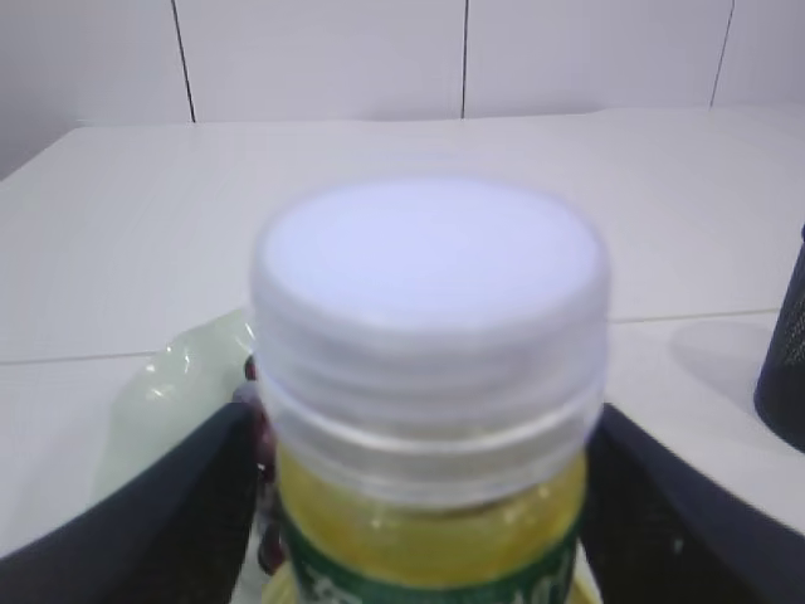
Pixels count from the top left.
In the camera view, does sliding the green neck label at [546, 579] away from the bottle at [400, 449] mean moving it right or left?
Right.
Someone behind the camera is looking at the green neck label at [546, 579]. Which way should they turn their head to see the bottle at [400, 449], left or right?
Left.
